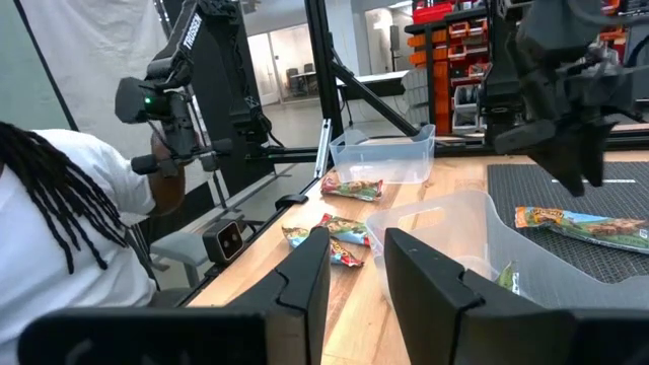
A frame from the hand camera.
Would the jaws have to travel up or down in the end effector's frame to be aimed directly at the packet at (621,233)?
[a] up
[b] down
b
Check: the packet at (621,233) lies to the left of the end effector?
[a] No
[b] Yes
a
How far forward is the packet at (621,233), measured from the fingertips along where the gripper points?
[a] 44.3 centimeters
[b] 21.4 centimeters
b
